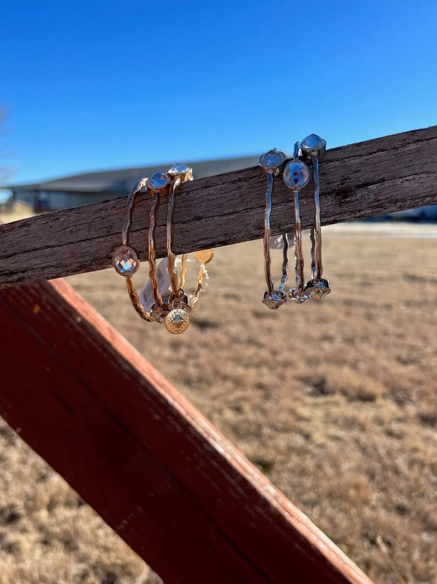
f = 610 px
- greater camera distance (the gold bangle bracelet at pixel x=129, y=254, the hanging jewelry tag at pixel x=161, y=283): hanging jewelry tag
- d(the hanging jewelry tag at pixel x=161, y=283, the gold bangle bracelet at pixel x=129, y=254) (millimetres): 61
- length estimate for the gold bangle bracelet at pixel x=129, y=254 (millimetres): 65
